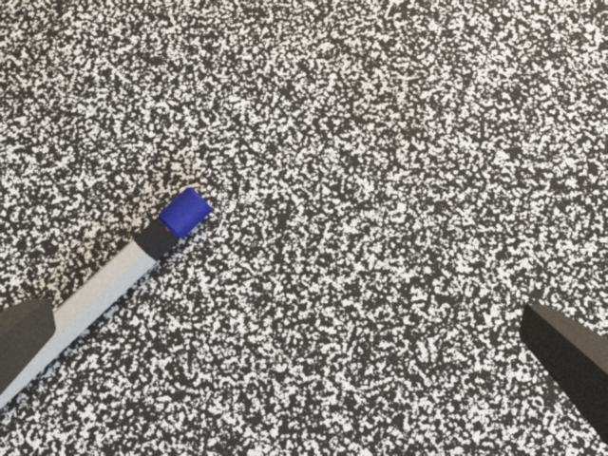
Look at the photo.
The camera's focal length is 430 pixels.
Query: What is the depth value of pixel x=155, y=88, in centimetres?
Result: Approximately 15.3 centimetres.
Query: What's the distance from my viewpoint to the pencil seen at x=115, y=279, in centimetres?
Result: 12.6 centimetres.
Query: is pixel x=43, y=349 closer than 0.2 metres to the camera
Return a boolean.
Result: true
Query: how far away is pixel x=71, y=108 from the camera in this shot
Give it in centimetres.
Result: Maybe 15.1 centimetres.
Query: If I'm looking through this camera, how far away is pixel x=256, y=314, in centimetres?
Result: I'd estimate 13.3 centimetres.
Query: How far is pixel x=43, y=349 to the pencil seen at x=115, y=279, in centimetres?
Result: About 2.7 centimetres, straight-line.
